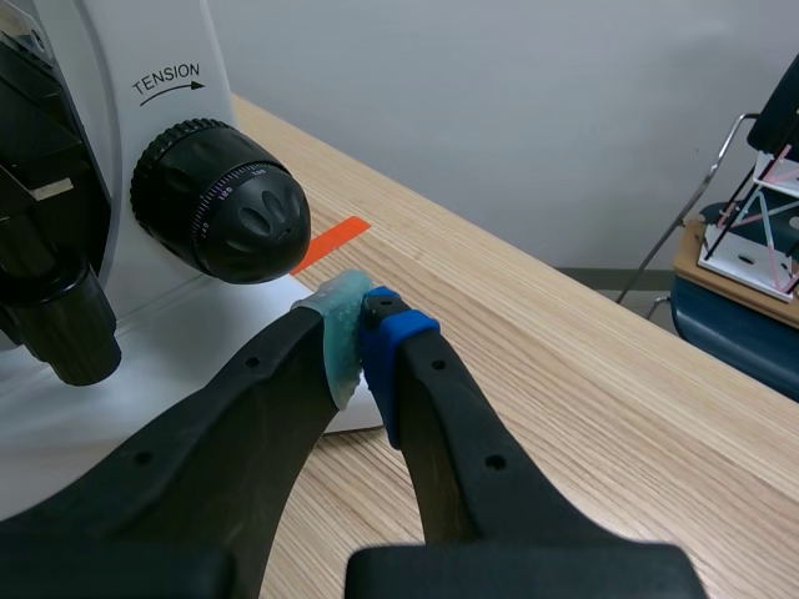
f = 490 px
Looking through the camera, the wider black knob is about 7 inches away.
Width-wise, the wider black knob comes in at 3 inches.
